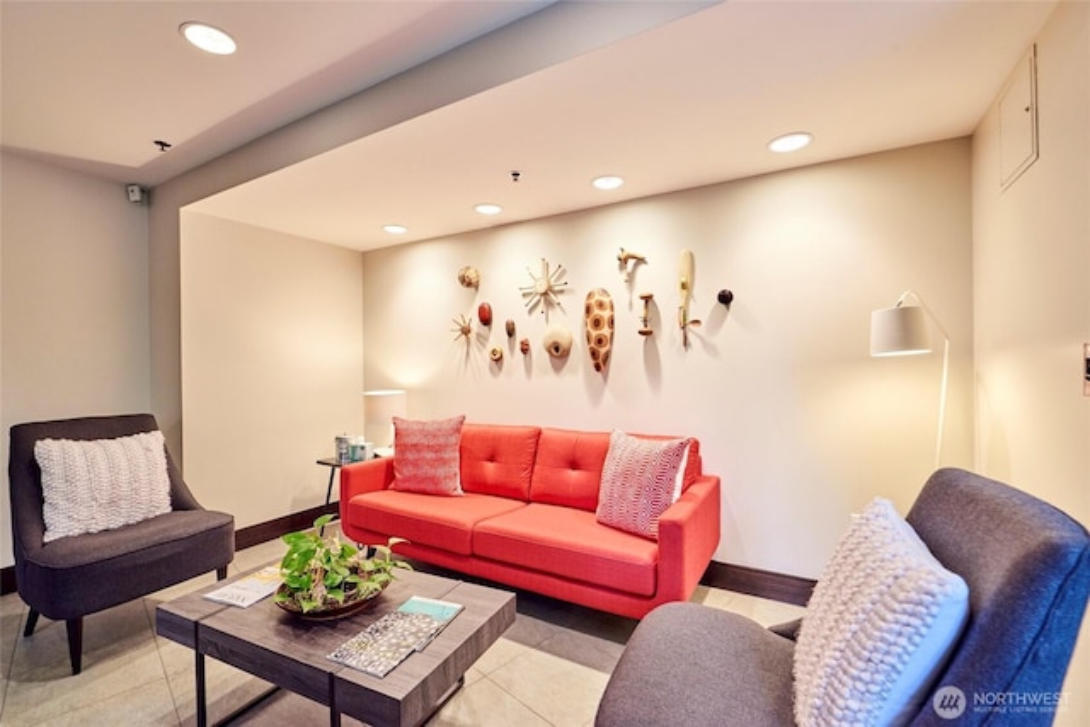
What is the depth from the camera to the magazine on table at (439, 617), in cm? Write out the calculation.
Edge pixels: (416, 649), (461, 604)
True size across the view ≈ 21.2 cm
Size in pixels = sqrt((461 - 416)^2 + (649 - 604)^2) = 64 px
Focal length ≈ 490 px
Distance = focal length * true size / size in pixels = 490 * 21.2 / 64 = 162.3 cm
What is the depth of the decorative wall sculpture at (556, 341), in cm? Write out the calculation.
Edge pixels: (558, 326), (558, 360)
True size across the view ≈ 22.8 cm
Size in pixels = 360 - 326 = 34 px
Distance = focal length * true size / size in pixels = 490 * 22.8 / 34 = 328.6 cm
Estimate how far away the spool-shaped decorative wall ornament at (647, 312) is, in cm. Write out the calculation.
Edge pixels: (646, 293), (646, 336)
True size across the view ≈ 26.6 cm
Size in pixels = 336 - 293 = 43 px
Distance = focal length * true size / size in pixels = 490 * 26.6 / 43 = 303.1 cm
